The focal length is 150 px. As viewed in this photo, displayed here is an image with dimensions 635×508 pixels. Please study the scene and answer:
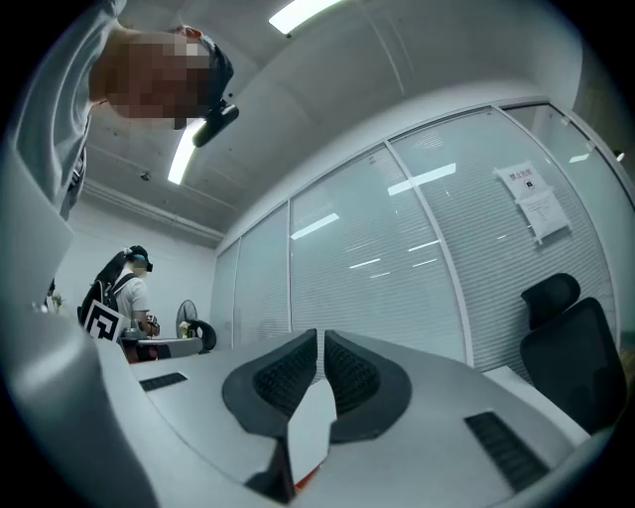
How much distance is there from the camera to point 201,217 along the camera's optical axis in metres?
3.255

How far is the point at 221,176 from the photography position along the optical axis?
264.2 cm

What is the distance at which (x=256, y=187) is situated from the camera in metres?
2.612

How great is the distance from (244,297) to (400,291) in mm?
1755

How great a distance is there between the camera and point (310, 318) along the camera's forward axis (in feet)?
3.524

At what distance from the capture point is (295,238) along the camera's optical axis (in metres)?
1.446

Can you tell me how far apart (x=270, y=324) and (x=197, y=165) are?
3.307 meters

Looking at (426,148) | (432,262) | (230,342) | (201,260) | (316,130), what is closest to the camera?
(432,262)

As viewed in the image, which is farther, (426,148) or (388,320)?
(426,148)

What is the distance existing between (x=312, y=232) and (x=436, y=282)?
100.2 cm

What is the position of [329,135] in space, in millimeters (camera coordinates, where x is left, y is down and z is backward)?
(-147, -1547, -1666)

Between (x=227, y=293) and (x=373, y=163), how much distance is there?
2590mm

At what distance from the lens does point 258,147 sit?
7.373 ft

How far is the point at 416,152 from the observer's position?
900 millimetres

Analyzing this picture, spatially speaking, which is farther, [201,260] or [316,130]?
[201,260]

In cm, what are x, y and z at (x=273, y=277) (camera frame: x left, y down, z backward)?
(46.4, 24.6, -149.0)

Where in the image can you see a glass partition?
(417, 279)

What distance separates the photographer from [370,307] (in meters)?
0.836
